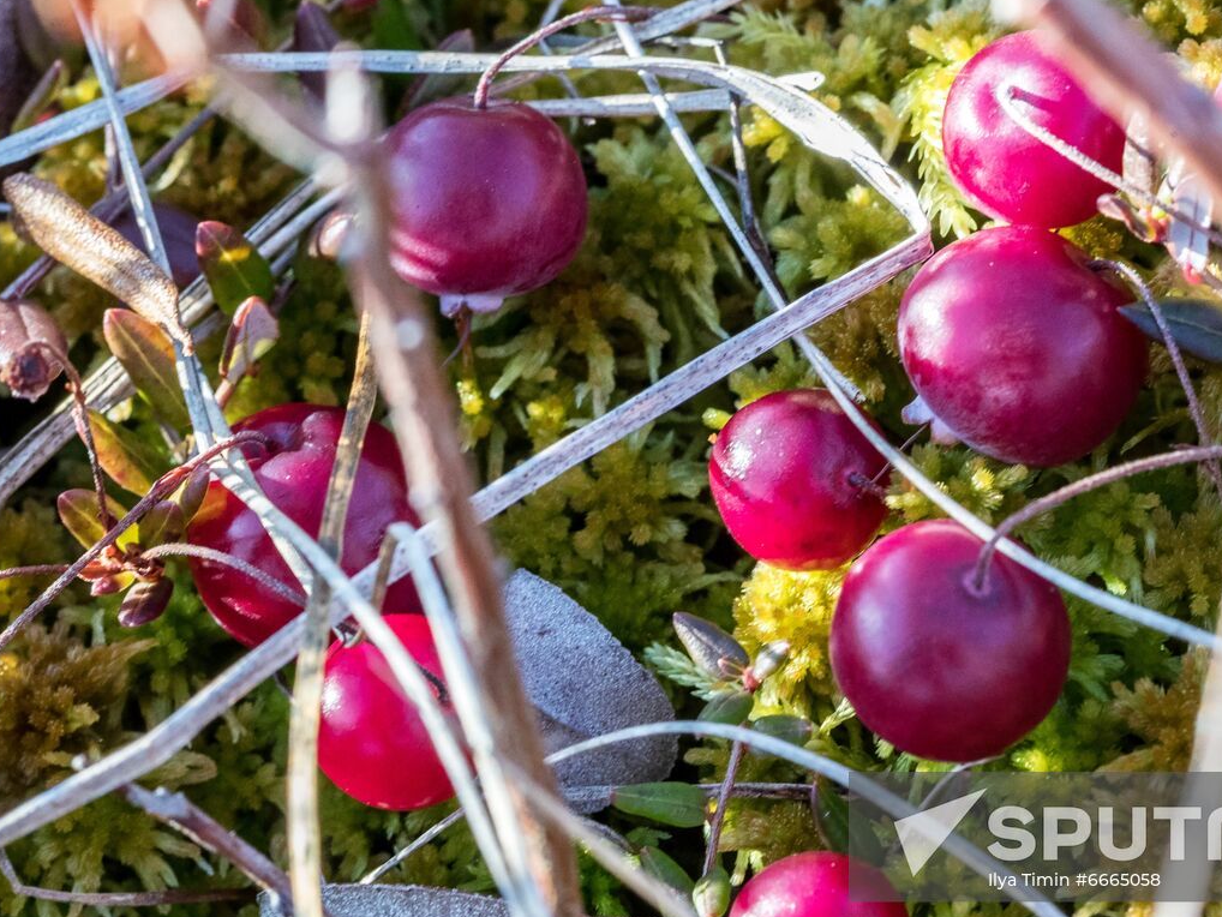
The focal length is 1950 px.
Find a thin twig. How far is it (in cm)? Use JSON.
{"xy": [120, 897], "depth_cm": 9.7}
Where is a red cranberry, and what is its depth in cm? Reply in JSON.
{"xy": [1020, 346], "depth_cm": 9.1}
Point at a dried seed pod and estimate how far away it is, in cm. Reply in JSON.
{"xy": [19, 345], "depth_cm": 10.2}
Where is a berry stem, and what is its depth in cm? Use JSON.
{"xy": [1144, 468], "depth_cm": 8.4}
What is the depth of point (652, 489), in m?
0.109
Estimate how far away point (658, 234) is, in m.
0.113
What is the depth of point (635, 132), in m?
0.117
